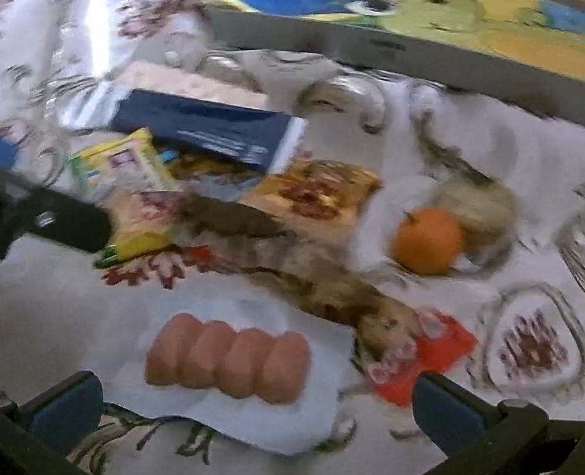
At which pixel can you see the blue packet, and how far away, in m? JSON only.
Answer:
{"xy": [207, 127], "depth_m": 0.312}

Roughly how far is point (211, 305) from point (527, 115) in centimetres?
24.8

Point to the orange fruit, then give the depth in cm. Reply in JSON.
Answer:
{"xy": [427, 240], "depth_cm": 23.5}

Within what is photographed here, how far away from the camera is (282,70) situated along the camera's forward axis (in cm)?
33.5

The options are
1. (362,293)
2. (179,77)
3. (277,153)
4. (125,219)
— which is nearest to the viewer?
(362,293)

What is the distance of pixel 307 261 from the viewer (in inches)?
8.74

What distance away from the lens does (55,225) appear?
14.9cm

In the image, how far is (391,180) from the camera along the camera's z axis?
1.023 feet

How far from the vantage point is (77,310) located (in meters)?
0.197

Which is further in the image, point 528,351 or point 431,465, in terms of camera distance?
point 528,351

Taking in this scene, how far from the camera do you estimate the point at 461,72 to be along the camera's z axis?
0.313 metres

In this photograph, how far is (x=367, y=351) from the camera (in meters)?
0.189

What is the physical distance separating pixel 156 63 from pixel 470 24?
30.0 cm

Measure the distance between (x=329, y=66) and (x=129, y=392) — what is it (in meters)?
0.252

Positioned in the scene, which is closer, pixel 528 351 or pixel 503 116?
pixel 528 351

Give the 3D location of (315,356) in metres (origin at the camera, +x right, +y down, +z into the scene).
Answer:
(0.009, 0.046, 0.181)

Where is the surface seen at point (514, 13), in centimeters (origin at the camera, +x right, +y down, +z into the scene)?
(24.2, -24.2, 43.8)

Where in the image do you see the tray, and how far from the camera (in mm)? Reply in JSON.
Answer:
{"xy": [419, 43], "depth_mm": 314}

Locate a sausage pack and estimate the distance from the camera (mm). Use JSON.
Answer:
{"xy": [230, 358], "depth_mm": 177}

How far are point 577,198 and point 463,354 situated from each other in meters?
0.165

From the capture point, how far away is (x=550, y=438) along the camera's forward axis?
0.248ft
